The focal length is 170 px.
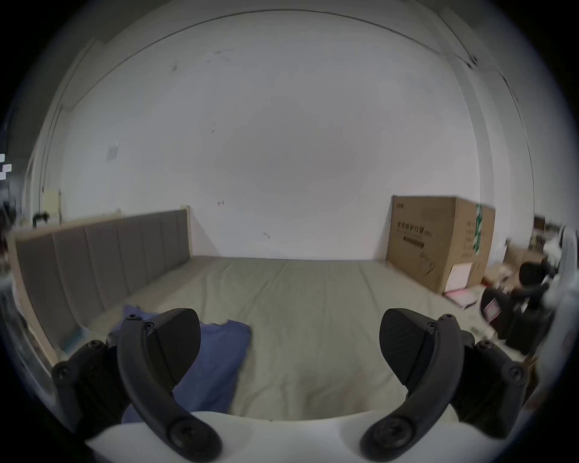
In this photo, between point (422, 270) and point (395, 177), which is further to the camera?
point (395, 177)

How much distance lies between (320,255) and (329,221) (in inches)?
10.08

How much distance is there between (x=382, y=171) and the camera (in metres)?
1.099

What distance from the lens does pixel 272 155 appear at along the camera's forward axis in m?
1.081

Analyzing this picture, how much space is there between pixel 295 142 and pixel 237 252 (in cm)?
86.9

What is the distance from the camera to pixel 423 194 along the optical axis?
1.129 m

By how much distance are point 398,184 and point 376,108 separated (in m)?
0.625

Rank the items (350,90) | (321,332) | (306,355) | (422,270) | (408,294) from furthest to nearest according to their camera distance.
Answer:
(350,90) > (422,270) > (408,294) > (321,332) > (306,355)

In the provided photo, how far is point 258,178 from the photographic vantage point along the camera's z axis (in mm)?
1109

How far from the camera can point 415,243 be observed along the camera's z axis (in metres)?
0.871

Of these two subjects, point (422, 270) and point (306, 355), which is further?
point (422, 270)

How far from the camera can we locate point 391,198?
114.0 cm

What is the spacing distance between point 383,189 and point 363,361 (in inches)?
44.93

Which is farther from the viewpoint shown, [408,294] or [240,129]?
[240,129]

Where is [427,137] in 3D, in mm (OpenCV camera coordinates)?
(1180, -817, 1008)

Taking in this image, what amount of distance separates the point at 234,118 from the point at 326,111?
66.1cm

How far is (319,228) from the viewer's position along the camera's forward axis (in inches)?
46.25

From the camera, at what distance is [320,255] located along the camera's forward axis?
1205mm

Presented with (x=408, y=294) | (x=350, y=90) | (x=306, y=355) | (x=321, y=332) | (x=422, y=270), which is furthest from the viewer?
(x=350, y=90)

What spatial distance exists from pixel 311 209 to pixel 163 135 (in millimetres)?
1368

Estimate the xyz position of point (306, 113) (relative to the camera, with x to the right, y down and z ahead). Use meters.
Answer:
(0.116, -0.837, 1.019)

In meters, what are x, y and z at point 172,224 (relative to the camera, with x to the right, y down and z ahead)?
(-0.729, -0.049, 0.912)

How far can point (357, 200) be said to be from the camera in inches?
44.98
